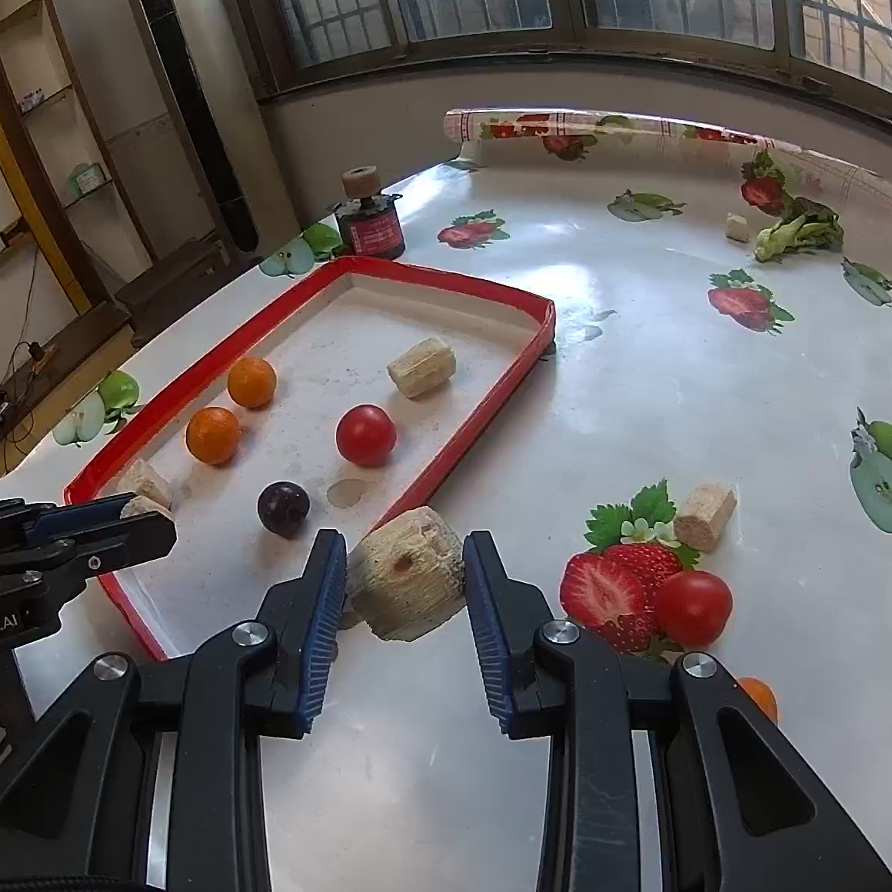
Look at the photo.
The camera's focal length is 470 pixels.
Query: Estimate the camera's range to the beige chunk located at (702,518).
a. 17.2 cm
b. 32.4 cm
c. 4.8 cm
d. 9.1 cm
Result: a
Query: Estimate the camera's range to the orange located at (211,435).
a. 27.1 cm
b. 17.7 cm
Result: a
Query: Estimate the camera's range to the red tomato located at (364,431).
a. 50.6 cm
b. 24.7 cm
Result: b
